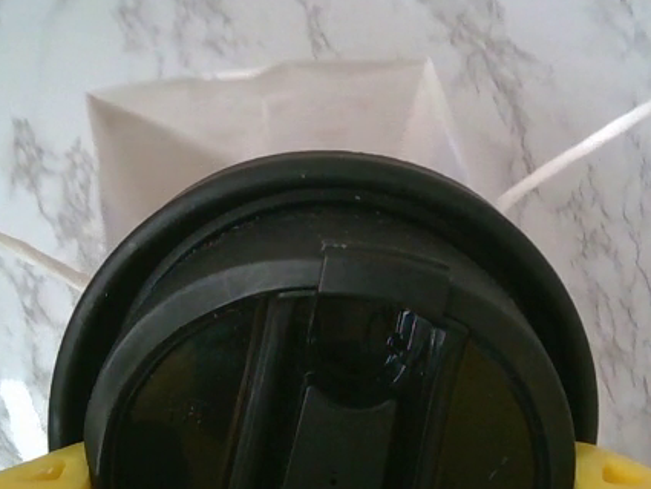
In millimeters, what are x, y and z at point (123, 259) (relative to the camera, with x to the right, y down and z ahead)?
(-31, 2, 93)

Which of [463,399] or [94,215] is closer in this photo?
[463,399]

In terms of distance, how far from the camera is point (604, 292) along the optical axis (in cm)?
46.0

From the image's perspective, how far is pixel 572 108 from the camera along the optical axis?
0.511 meters

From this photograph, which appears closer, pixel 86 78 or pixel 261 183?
pixel 261 183

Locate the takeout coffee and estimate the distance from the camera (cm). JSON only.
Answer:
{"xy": [327, 394], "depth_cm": 7.9}

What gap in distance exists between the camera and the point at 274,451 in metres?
0.080

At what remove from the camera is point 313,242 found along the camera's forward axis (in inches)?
3.12

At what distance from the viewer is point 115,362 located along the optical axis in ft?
0.258

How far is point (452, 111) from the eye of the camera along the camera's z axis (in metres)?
0.505

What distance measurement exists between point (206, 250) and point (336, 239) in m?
0.021

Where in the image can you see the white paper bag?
(265, 118)

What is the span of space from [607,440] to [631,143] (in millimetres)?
243

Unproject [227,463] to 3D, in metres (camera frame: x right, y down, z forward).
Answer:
(-0.013, 0.029, 0.080)

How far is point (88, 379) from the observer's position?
0.314 ft

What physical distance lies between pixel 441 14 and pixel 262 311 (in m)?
0.518

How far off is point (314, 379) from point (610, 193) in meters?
0.472

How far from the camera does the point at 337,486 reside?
8.1 cm
